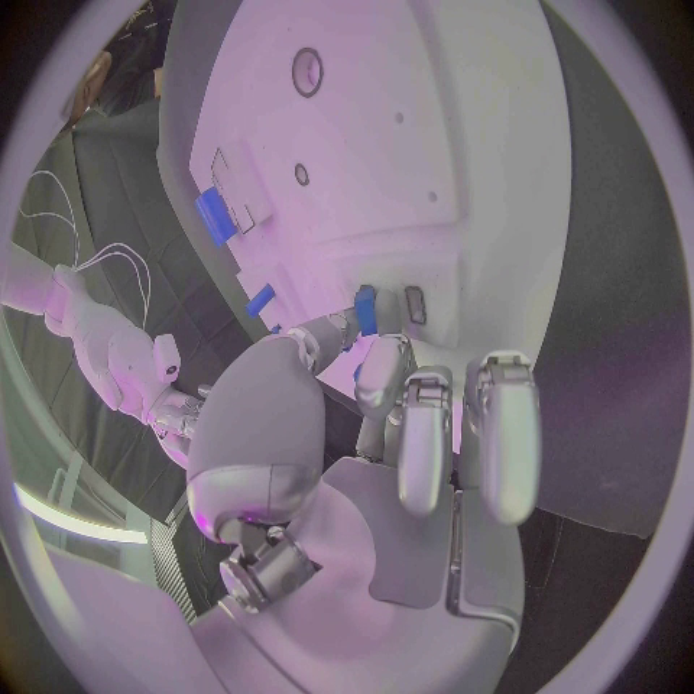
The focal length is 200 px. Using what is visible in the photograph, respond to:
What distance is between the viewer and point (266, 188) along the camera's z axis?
13.7 centimetres

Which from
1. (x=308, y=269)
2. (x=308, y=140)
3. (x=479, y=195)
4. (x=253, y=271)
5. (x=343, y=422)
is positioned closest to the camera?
(x=479, y=195)

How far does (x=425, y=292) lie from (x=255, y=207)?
6.01 inches

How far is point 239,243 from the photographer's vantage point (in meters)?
0.240

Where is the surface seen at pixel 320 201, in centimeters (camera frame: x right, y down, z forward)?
(-1.9, -7.7, 11.0)

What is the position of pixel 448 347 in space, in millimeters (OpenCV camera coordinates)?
(66, -2, 120)

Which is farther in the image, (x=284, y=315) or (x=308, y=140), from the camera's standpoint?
(x=284, y=315)

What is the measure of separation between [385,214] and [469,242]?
0.143 ft

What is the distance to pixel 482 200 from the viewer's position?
6.3 centimetres

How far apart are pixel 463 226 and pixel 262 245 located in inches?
8.07

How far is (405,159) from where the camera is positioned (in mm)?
67

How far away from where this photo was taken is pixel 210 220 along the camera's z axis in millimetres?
185

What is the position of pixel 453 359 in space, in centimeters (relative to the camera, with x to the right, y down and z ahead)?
(7.5, 0.5, 13.1)

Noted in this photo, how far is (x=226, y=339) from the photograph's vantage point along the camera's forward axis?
109.3 centimetres

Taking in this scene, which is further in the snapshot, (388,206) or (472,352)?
(472,352)

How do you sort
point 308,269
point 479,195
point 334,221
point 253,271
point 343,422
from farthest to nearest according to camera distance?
1. point 343,422
2. point 253,271
3. point 308,269
4. point 334,221
5. point 479,195

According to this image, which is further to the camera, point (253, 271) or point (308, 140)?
point (253, 271)

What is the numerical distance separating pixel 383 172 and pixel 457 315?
0.241 ft

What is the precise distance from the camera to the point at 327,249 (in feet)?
0.465

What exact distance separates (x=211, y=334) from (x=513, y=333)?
4.255ft

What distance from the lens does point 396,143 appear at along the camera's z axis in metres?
0.065

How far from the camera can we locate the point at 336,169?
0.089m

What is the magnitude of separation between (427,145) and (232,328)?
1.312 metres
